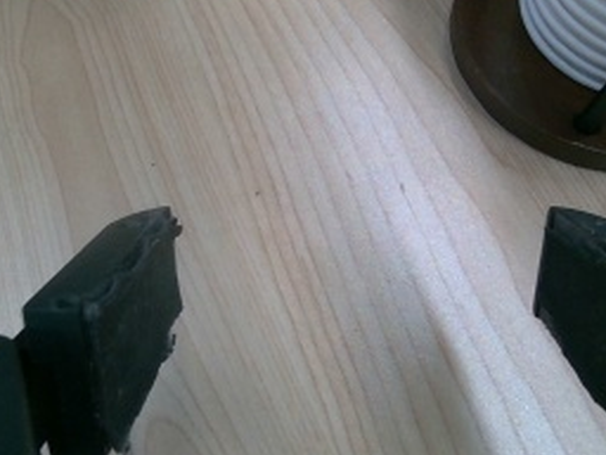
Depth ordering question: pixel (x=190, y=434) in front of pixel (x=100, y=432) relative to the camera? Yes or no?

no

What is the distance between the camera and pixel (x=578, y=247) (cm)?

8.0 cm

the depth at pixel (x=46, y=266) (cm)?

16.8 cm

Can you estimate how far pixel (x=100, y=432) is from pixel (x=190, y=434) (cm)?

8.1 cm

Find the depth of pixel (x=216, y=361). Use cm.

15.2 cm

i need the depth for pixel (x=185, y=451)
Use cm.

14.5 cm

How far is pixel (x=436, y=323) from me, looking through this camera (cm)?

15.0 cm

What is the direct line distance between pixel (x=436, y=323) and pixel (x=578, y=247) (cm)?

7.4 cm

